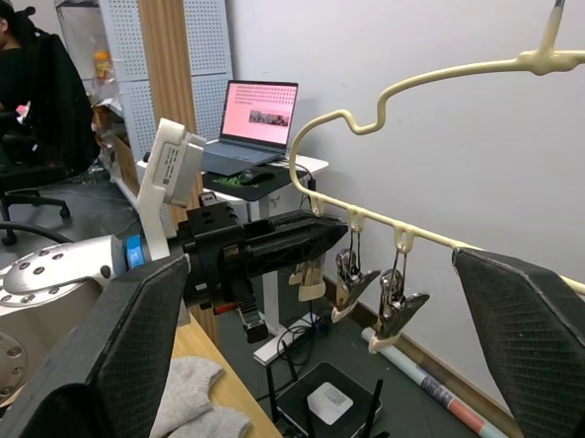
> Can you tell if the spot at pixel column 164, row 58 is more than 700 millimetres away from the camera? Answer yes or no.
No.
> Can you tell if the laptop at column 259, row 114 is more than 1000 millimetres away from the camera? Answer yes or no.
Yes.
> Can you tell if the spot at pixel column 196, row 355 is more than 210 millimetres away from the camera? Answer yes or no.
Yes.
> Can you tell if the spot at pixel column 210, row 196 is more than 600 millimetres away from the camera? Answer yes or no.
No.
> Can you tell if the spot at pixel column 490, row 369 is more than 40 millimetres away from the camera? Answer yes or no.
Yes.
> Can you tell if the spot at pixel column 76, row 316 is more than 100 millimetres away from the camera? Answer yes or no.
Yes.
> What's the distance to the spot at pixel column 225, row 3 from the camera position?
1515 millimetres.
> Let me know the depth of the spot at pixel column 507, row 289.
83 millimetres.
